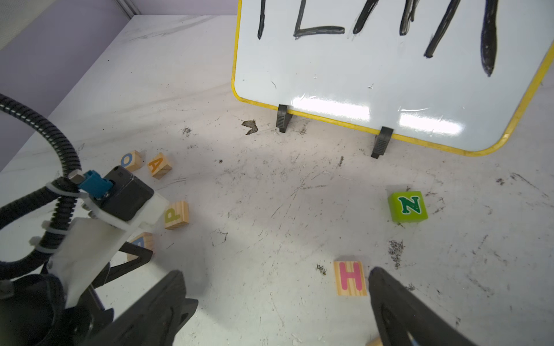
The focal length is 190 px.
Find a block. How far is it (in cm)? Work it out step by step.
Location: (160, 165)
Edges: (151, 174), (167, 159)
Span in pixels = sqrt((167 - 151)^2 + (174 - 159)^2) = 22 px
Physical span ≈ 3.4 cm
Depth = focal length * physical span / span in pixels = 190 * 3.4 / 22 = 29.4 cm
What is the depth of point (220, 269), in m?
0.247
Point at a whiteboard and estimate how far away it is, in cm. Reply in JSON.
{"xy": [329, 74], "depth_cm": 25.7}
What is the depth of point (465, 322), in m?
0.183
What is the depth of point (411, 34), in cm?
21.2
